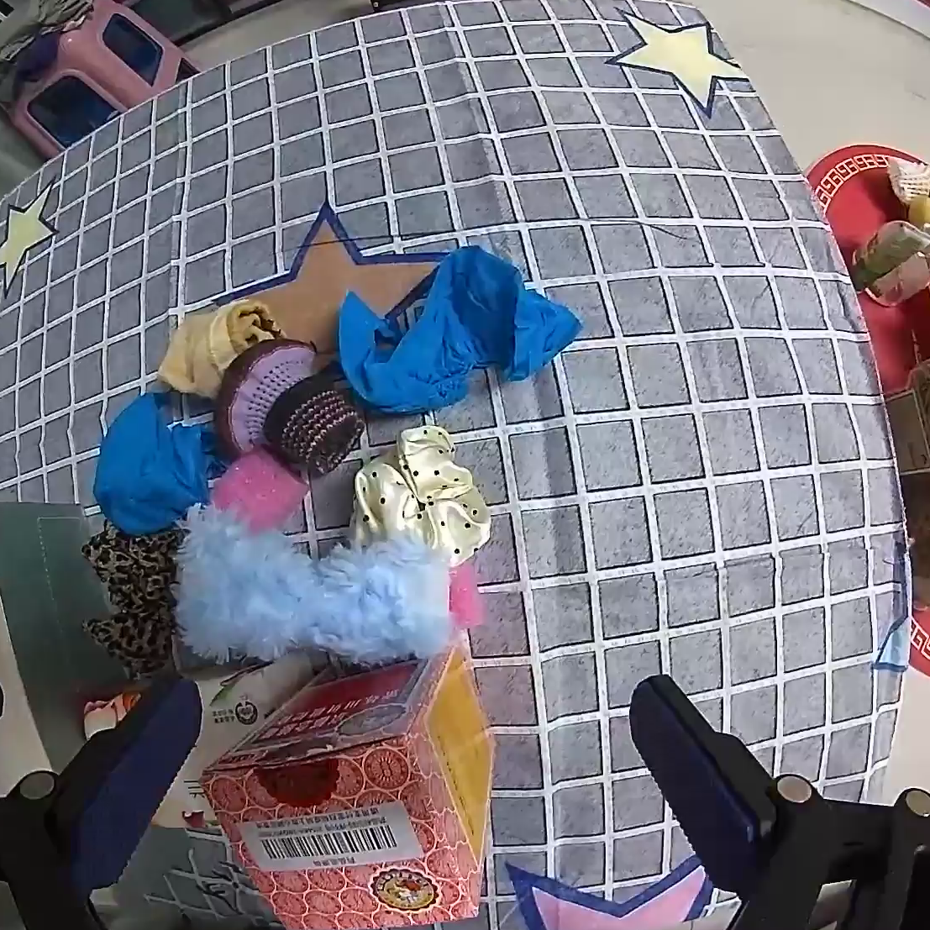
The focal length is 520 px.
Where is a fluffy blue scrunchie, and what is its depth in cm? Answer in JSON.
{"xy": [249, 596], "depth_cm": 21.9}
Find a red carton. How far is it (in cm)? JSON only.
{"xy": [353, 807], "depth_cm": 14.1}
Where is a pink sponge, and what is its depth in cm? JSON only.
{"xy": [254, 489], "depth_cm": 28.4}
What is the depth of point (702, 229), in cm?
24.9
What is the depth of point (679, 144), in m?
0.25
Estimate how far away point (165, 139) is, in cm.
31.3
